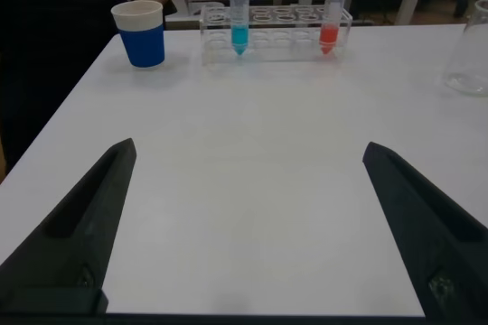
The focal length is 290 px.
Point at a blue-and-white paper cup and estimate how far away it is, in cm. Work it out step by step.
Pixel: (137, 16)
Edges: (120, 35), (163, 32)
Apparent size = sqrt((163 - 120)**2 + (35 - 32)**2) = 43 px
Real size ~ 6.4 cm
Depth = focal length * real size / apparent size = 290 * 6.4 / 43 = 43.2 cm
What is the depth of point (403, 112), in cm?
38.4
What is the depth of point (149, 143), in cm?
34.9
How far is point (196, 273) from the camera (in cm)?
23.2
